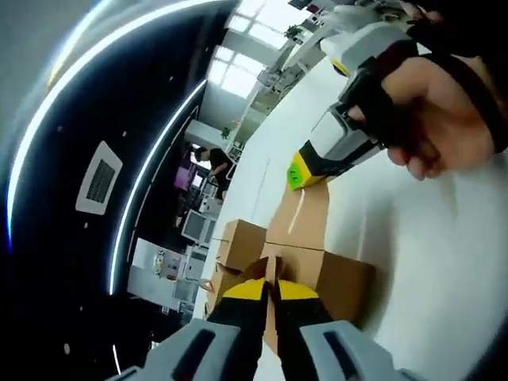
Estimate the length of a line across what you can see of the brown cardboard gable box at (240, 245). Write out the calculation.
Real size: about 9.6 cm
Edges: (233, 268), (249, 222)
Size in the image = sqrt((249 - 233)^2 + (268 - 222)^2) = 49 px
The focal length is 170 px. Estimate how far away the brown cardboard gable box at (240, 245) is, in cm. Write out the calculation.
Distance = focal length * real size / size in the image = 170 * 9.6 / 49 = 33.3 cm
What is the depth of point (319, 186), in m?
0.14
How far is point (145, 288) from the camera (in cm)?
360.6
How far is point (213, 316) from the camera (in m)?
0.06
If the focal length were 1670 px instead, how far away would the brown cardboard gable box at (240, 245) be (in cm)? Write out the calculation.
Distance = focal length * real size / size in the image = 1670 * 9.6 / 49 = 327.2 cm
